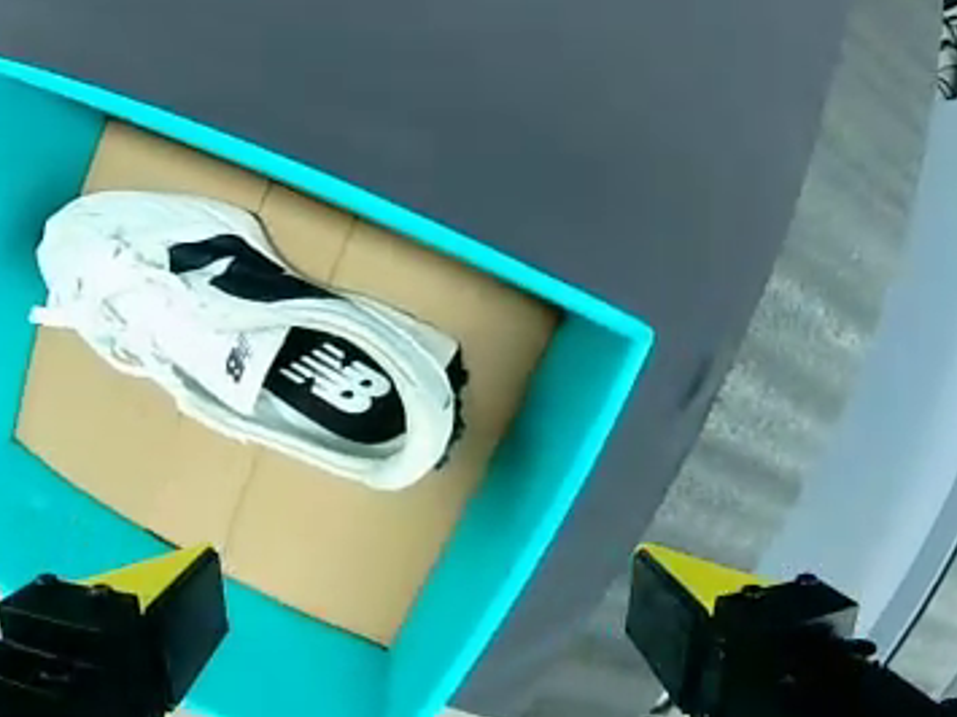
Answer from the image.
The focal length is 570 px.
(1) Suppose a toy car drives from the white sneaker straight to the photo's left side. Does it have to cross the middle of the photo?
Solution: no
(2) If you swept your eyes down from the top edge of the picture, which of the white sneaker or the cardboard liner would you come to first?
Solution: the white sneaker
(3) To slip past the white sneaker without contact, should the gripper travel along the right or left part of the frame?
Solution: right
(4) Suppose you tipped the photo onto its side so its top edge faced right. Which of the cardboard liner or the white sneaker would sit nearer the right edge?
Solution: the white sneaker
